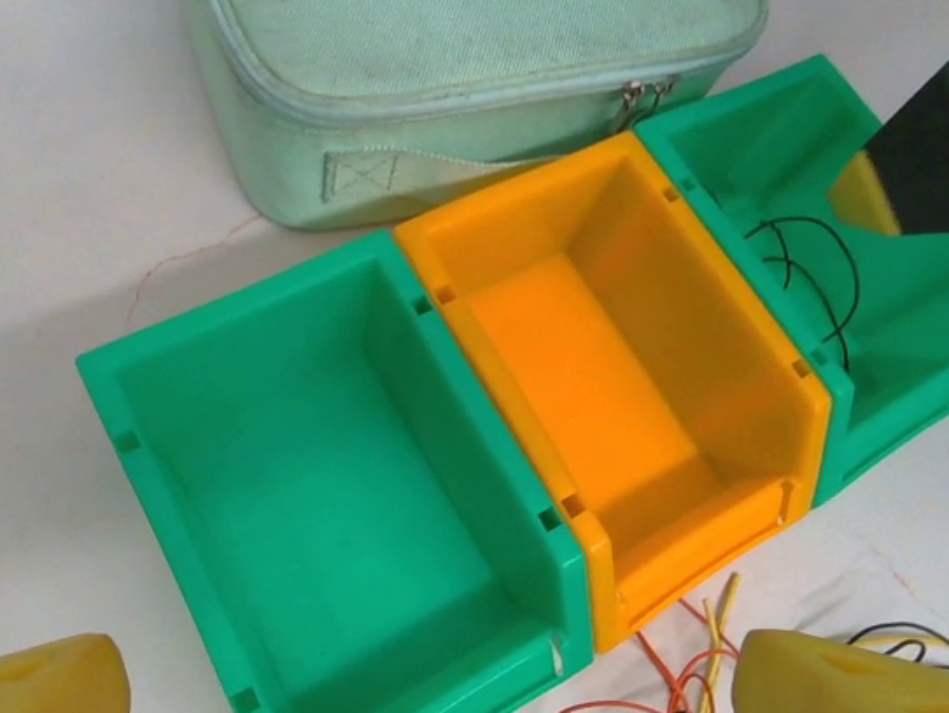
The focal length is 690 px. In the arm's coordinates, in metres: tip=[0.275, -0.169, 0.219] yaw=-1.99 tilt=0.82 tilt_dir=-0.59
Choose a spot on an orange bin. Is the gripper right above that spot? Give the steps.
Orange bin: at (667, 412)
Where the gripper would land: (341, 671)
Error right in the image: about 0.155 m
Error up in the image: about 0.117 m
Image right, in the arm's axes = (cos(yaw), sin(yaw)) = (cos(-1.99), sin(-1.99)) = (-0.407, -0.913)
Image up, in the arm's axes = (-sin(yaw), cos(yaw)) = (0.913, -0.407)
Move = error right * image right + error up * image up = 0.155 * (-0.407, -0.913) + 0.117 * (0.913, -0.407) = (0.044, -0.189) m
New position = tip + move = (0.275, -0.169) + (0.044, -0.189) = (0.319, -0.358) m
Length of the move = sqrt(0.044^2 + (-0.189)^2) = 0.194 m
Lined up (within 0.02 m)? 0.194 >= 0.02, so no
